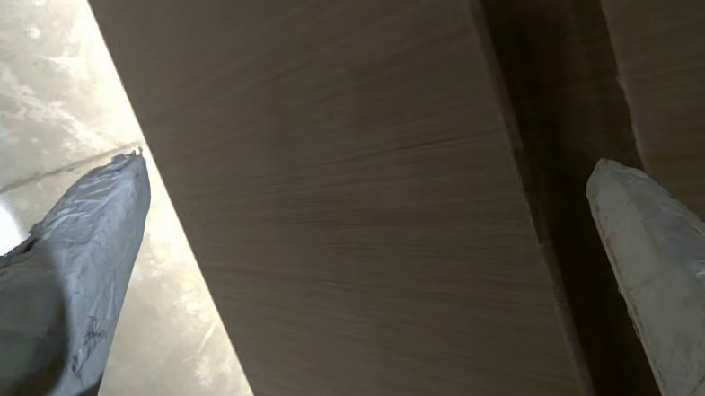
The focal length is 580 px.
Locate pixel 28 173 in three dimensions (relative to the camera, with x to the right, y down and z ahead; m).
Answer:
(-0.239, -0.018, 0.410)

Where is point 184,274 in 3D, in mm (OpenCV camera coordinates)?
(-142, 64, 476)

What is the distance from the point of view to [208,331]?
48.6 cm

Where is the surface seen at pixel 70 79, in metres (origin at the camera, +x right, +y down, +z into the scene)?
(-0.216, -0.091, 0.430)

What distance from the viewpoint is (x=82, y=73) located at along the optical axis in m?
0.436

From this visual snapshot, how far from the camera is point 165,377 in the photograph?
462 mm

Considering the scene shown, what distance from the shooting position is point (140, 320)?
0.452 metres

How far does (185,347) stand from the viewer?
0.473 metres

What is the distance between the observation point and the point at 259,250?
11.53 inches

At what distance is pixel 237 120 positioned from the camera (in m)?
0.261

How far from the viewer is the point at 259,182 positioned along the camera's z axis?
0.879 feet

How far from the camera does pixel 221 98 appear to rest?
0.871 feet
